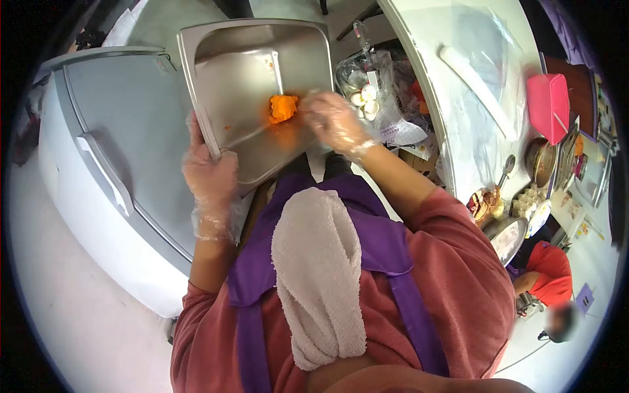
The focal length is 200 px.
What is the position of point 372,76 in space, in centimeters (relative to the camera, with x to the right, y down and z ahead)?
(16.0, -36.8, 49.4)

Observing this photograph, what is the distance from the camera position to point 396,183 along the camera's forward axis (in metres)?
0.322

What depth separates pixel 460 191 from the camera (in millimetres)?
450

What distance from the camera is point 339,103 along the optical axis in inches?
12.09

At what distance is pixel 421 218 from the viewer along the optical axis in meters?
0.300

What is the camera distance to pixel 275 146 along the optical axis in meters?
0.484

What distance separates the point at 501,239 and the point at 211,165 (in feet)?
2.913

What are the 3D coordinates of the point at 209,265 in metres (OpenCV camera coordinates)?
(-0.155, 0.091, 0.247)

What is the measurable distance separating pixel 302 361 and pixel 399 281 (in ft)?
0.374

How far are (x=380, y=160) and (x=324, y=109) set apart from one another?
12.5cm

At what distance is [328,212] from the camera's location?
189mm

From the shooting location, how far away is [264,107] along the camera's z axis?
1.440 feet

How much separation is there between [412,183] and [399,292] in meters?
0.213

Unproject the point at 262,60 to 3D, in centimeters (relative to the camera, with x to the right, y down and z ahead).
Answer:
(-13.2, -33.2, 37.5)

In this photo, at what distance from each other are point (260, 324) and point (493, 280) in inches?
9.39

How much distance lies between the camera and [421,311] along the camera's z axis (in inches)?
5.57

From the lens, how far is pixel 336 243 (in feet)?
0.541
